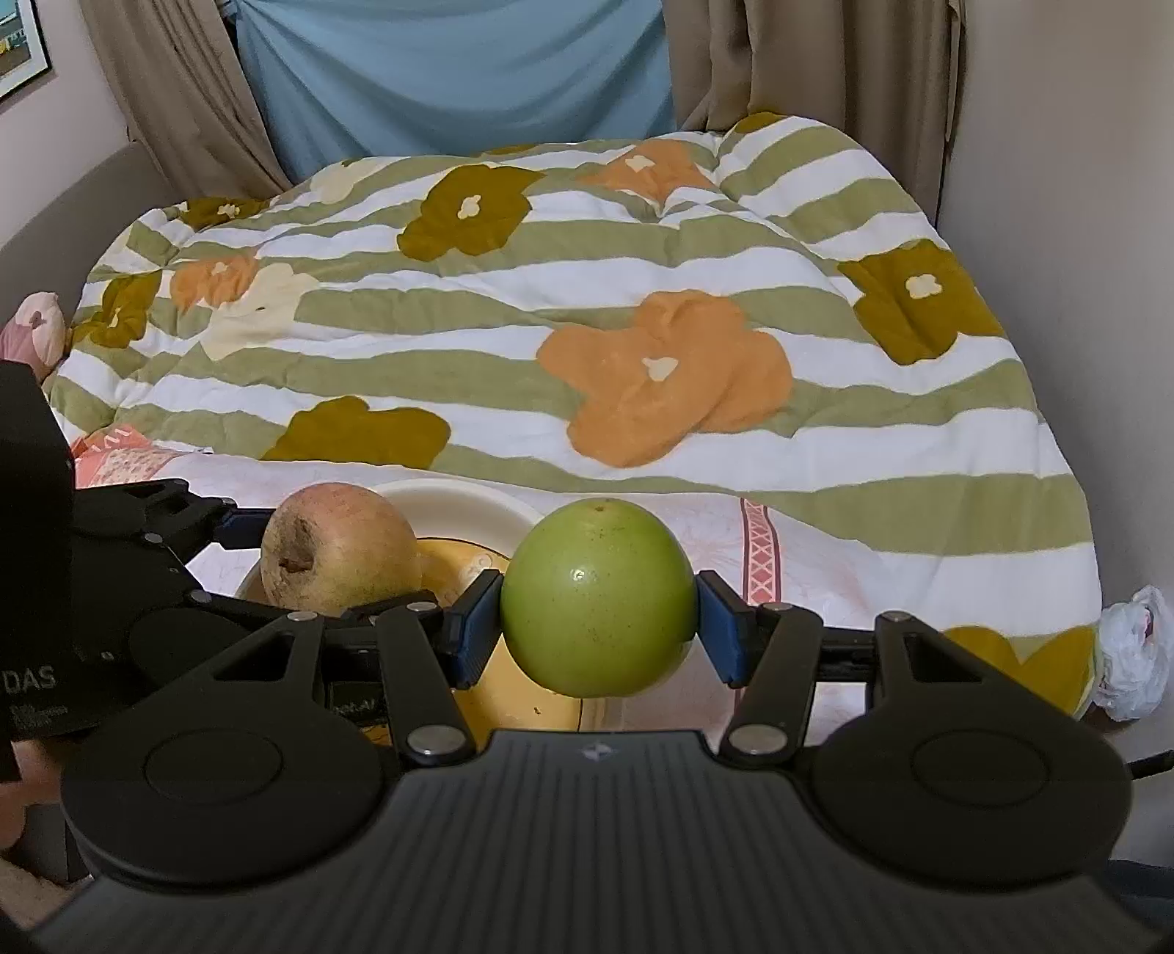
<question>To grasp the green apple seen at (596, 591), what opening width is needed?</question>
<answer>approximately 4.6 centimeters</answer>
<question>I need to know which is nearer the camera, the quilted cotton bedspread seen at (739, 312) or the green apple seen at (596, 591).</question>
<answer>the green apple</answer>
